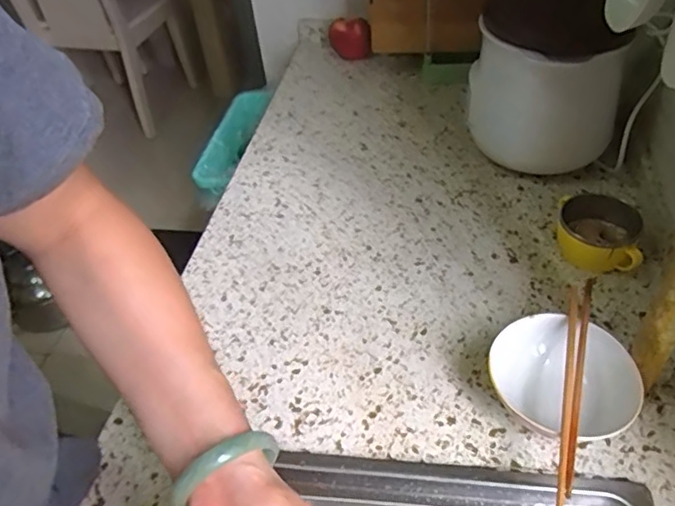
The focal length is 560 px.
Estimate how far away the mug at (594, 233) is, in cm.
69.1
